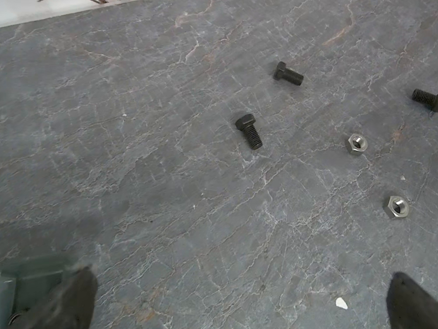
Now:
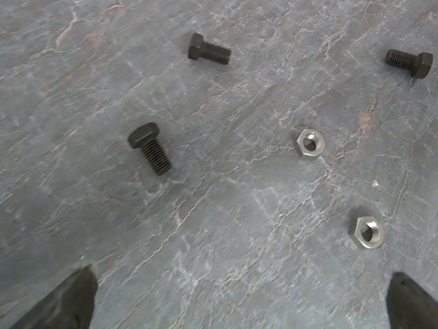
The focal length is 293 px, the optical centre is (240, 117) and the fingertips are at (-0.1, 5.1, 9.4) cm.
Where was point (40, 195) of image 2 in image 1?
[175, 151]
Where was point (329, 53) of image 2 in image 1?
[371, 87]
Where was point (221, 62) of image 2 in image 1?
[296, 84]
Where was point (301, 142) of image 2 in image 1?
[351, 142]
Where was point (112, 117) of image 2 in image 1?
[221, 109]
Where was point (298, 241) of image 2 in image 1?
[347, 207]
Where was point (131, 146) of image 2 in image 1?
[236, 128]
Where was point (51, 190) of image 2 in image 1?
[182, 149]
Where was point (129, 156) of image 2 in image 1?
[232, 135]
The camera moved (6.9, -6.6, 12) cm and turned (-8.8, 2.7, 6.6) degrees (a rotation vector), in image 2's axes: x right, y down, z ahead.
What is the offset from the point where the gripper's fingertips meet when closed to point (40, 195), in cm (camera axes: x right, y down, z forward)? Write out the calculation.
Match in image 1: (175, 151)
Lens distortion: small
Without the rotation = (175, 151) rotated by (8.8, -2.7, -6.6) degrees = (163, 114)
Disparity in x = 163 - 40 = 123 px
Pixels from centre = 163 - 240 = -77 px
Depth = (focal length × move right - pixels from centre × move ahead) / disparity = (293 × 6.9 - (-77) × 12) / 123 = (2021.7 - (-924)) / 123 = 2945.7 / 123 = 23.9 cm
Right of the camera ≈ -16.3 cm
Down from the camera ≈ 6.0 cm
From the fingertips = (right, down, depth) - fingertips = (-16.3, 6.0, 23.9) - (-0.1, 5.1, 9.4) = (-16.2, 0.9, 14.5) cm
Between the fingers? no
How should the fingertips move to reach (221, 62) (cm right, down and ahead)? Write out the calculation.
Match in image 1: (296, 84)
Lens distortion: small
Without the rotation = (296, 84) rotated by (8.8, -2.7, -6.6) degrees = (276, 32)
Disparity in x = 276 - 221 = 55 px
Pixels from centre = 276 - 240 = 36 px
Depth = (focal length × move right - pixels from centre × move ahead) / disparity = (293 × 6.9 - 36 × 12) / 55 = (2021.7 - 432) / 55 = 1589.7 / 55 = 28.9 cm
Right of the camera ≈ -1.8 cm
Down from the camera ≈ -5.0 cm
From the fingertips = (right, down, depth) - fingertips = (-1.8, -5.0, 28.9) - (-0.1, 5.1, 9.4) = (-1.7, -10.1, 19.5) cm
Between the fingers? no
